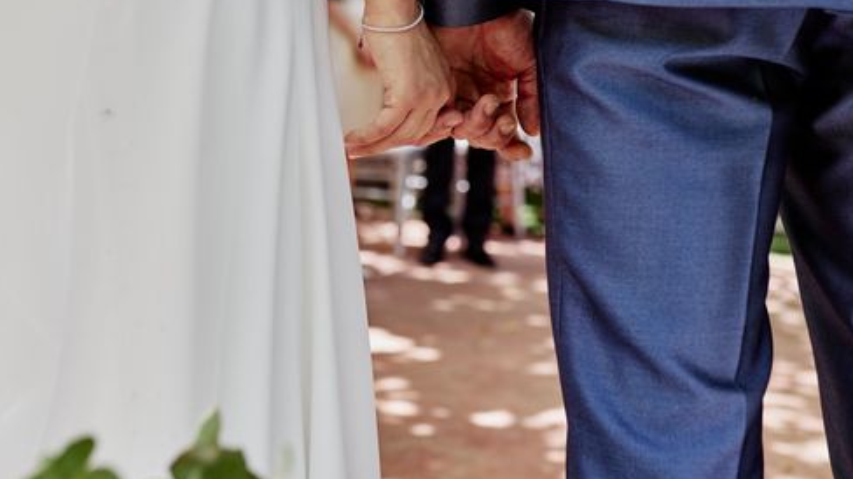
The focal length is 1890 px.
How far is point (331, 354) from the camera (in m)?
1.52
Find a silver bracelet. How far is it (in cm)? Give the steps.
Location: (392, 28)
Opposite edges: (359, 35), (423, 16)
Apparent size = sqrt((423 - 359)**2 + (35 - 16)**2) = 67 px
True size ~ 5.8 cm
Depth = focal length * true size / apparent size = 1890 * 5.8 / 67 = 163.6 cm
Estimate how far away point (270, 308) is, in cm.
148.1
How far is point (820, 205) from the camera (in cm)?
159.6
